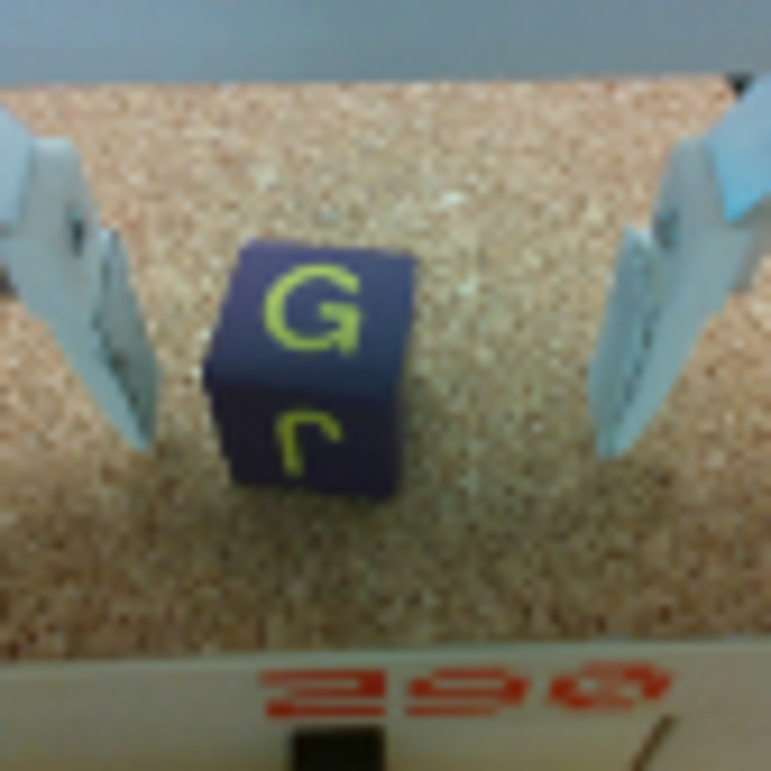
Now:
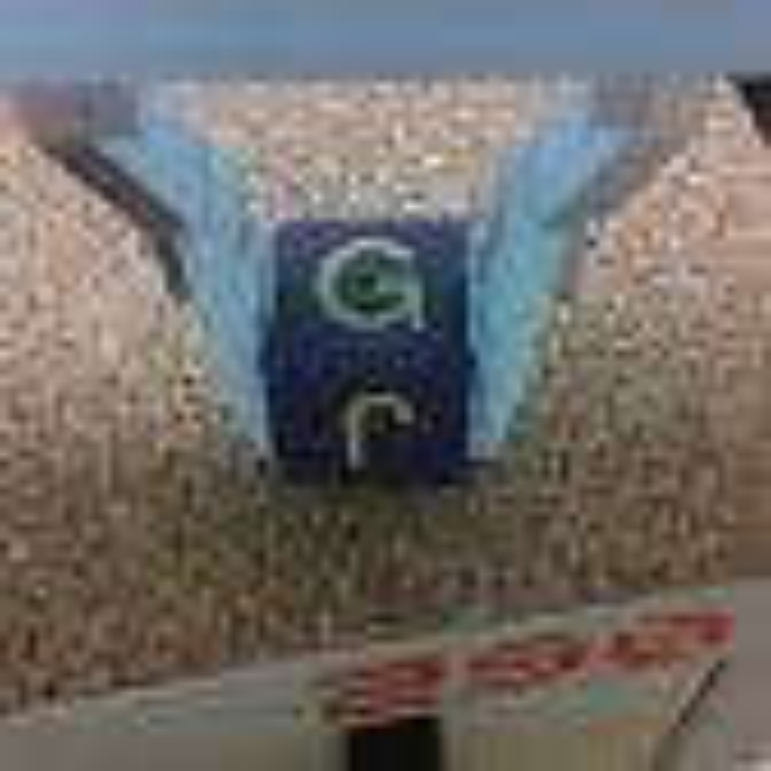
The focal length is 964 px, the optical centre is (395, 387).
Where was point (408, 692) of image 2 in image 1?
[351, 703]
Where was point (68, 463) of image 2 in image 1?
[66, 443]
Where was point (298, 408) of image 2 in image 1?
moved
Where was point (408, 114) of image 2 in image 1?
[438, 150]
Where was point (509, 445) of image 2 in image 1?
[476, 478]
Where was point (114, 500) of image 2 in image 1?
[101, 484]
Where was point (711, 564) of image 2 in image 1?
[653, 621]
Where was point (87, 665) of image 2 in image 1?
[50, 632]
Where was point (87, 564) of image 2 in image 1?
[65, 539]
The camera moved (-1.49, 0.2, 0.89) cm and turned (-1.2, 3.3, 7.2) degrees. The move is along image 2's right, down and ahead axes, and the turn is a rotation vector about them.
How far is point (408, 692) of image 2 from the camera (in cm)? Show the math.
Match in image 1: (351, 703)
Lens distortion: small
Without the rotation = (351, 703) rotated by (1.2, -3.3, -7.2) degrees = (334, 688)
Parallax in x = 334 − 408 = -74 px
Pixels from centre = 334 − 395 = -61 px
Depth = (focal length × move right − pixels from centre × move ahead) ÷ parallax = (964 × (-1.49) − (-61) × 0.89) ÷ (-74) = (-1436.36 − (-54.29)) ÷ (-74) = -1382.07 ÷ (-74) = 18.7 cm
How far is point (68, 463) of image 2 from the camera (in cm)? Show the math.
Match in image 1: (66, 443)
Lens distortion: small
Without the rotation = (66, 443) rotated by (1.2, -3.3, -7.2) degrees = (12, 469)
Parallax in x = 12 − 68 = -56 px
Pixels from centre = 12 − 395 = -383 px
Depth = (focal length × move right − pixels from centre × move ahead) ÷ parallax = (964 × (-1.49) − (-383) × 0.89) ÷ (-56) = (-1436.36 − (-340.87)) ÷ (-56) = -1095.49 ÷ (-56) = 19.6 cm
